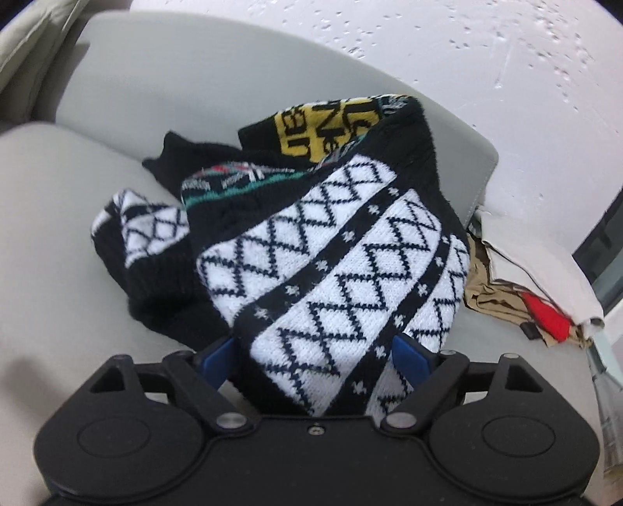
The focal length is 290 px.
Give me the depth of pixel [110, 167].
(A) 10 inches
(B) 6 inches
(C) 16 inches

(C) 16 inches

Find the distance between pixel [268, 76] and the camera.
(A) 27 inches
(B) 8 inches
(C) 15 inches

(C) 15 inches

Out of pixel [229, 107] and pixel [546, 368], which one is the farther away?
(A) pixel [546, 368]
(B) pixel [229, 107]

(B) pixel [229, 107]

